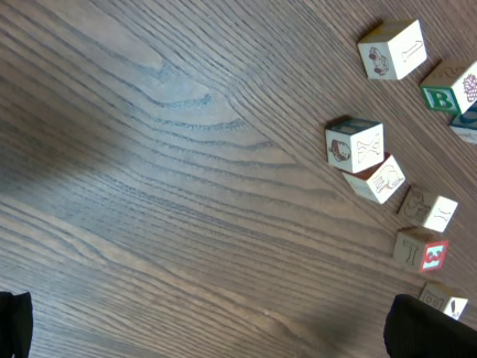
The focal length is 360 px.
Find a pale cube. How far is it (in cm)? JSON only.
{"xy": [454, 85], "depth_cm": 28.2}
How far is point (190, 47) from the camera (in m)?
0.23
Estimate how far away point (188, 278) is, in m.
0.29
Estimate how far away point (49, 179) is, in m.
0.23
